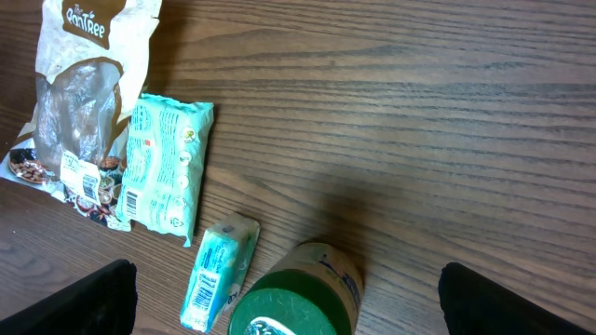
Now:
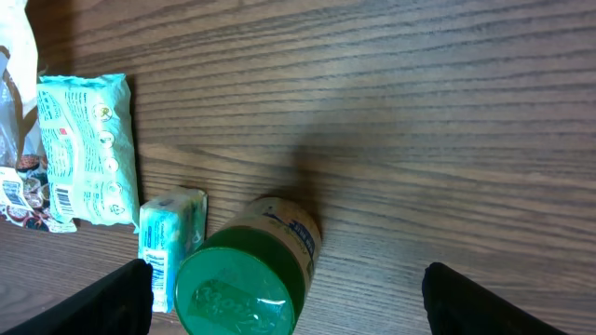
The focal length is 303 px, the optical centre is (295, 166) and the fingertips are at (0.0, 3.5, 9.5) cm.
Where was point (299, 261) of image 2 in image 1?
[349, 316]
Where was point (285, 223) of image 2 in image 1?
[339, 275]
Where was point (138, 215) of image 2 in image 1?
[197, 233]
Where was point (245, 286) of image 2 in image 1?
[300, 331]
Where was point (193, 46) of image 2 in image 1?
[279, 90]
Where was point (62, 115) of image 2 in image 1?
[151, 129]
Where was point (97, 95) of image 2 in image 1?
[187, 118]
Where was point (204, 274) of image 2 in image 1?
[262, 311]
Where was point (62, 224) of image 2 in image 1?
[120, 223]
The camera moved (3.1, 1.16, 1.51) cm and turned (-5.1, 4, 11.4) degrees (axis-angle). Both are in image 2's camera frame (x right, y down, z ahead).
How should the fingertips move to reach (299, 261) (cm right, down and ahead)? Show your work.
In image 1: (349, 316)
Lens distortion: small
Corrected for the turn = (349, 316) rotated by (5.1, -4, -11.4) degrees = (350, 272)
Parallax in x = 350 - 299 = 51 px
Pixels from centre = 350 - 295 = 55 px
Depth = (focal length * move right - pixels from centre * move ahead) / parallax = (303 * 3.1 - 55 * 1.51) / 51 = (939.3 - 83.05) / 51 = 856.25 / 51 = 16.8 cm
Right of the camera = (x - centre x) * depth / focal length = (299 - 295) * 16.8 / 303 = 0.2 cm
Down from the camera = (y - centre y) * depth / focal length = (261 - 166) * 16.8 / 303 = 5.3 cm
From the fingertips = (right, down, depth) - fingertips = (0.2, 5.3, 16.8) - (0.0, 3.5, 9.5) = (0.2, 1.8, 7.3) cm
Between the fingers? no
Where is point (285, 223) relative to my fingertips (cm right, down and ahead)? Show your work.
In image 1: (339, 275)
Lens distortion: small
Corrected for the turn = (339, 275) rotated by (5.1, -4, -11.4) degrees = (334, 236)
Parallax in x = 334 - 285 = 49 px
Pixels from centre = 334 - 295 = 39 px
Depth = (focal length * move right - pixels from centre * move ahead) / parallax = (303 * 3.1 - 39 * 1.51) / 49 = (939.3 - 58.89) / 49 = 880.41 / 49 = 18.0 cm
Right of the camera = (x - centre x) * depth / focal length = (285 - 295) * 18.0 / 303 = -0.6 cm
Down from the camera = (y - centre y) * depth / focal length = (223 - 166) * 18.0 / 303 = 3.4 cm
From the fingertips = (right, down, depth) - fingertips = (-0.6, 3.4, 18.0) - (0.0, 3.5, 9.5) = (-0.6, -0.1, 8.5) cm
Between the fingers? no
